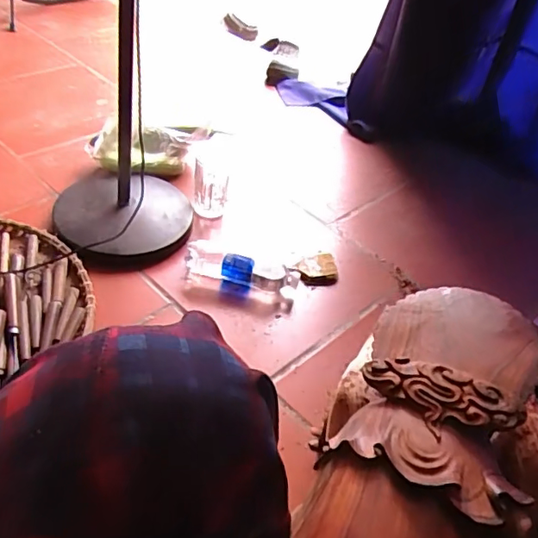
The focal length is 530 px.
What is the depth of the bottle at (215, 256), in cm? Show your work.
Opposite edges: (185, 261), (292, 276)
Physical size ≈ 19.6 cm
Size in pixels = √((292 − 185)² + (276 − 261)²) = 108 px
Depth = focal length × physical size / size in pixels = 530 × 19.6 / 108 = 96.2 cm
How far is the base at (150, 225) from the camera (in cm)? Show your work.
Opposite edges: (51, 215), (193, 215)
Physical size ≈ 28.3 cm
Size in pixels = 193 − 51 = 142 px
Depth = focal length × physical size / size in pixels = 530 × 28.3 / 142 = 105.6 cm
